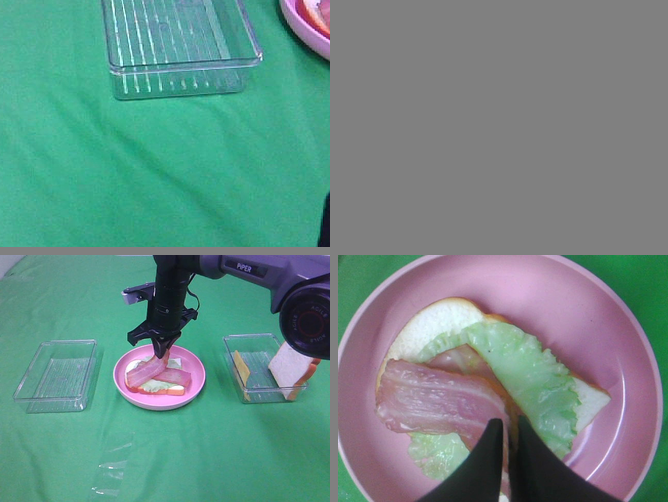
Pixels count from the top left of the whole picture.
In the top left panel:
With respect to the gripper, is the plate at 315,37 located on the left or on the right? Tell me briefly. Right.
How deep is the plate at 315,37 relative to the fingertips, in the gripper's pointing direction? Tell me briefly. 36.3 cm from the fingertips.
